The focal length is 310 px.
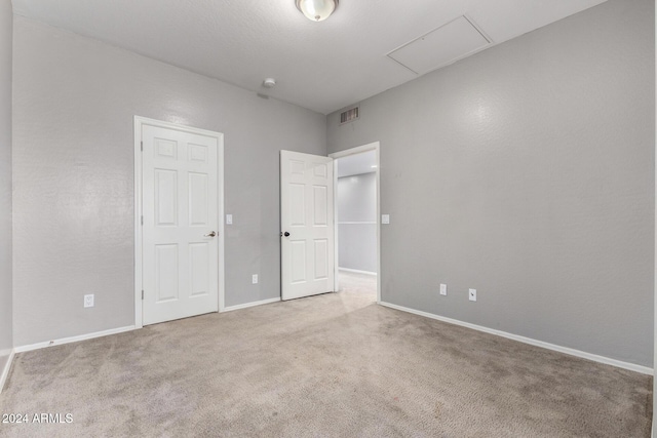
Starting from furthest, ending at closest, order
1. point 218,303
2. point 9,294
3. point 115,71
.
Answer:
point 218,303
point 115,71
point 9,294

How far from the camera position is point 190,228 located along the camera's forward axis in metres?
3.34

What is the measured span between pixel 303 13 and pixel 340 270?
18.0 ft

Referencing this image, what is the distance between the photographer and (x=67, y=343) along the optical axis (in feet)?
8.50

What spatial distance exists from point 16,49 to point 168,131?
3.91 ft

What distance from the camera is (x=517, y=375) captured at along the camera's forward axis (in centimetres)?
205

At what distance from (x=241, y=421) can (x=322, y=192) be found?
3256 mm

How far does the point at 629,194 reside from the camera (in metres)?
2.18

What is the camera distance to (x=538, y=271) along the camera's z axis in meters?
2.59

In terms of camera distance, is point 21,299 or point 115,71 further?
point 115,71

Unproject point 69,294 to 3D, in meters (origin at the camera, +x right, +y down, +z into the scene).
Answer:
(-2.21, 0.65, 2.63)

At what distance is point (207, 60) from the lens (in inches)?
122

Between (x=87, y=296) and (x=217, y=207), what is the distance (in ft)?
4.69

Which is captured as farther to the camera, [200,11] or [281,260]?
[281,260]

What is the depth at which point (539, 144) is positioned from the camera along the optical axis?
259 centimetres

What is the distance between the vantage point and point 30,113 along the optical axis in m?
2.48

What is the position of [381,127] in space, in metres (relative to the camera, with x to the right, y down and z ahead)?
(0.66, -1.14, 3.85)

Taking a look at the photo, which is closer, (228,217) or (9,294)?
(9,294)

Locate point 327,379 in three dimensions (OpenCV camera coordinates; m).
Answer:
(0.00, 1.04, 2.01)

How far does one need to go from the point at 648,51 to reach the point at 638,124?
1.61 feet

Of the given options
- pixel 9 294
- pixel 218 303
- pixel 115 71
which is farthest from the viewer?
pixel 218 303

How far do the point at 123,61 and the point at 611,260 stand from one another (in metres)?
4.43

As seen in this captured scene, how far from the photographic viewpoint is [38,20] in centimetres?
251
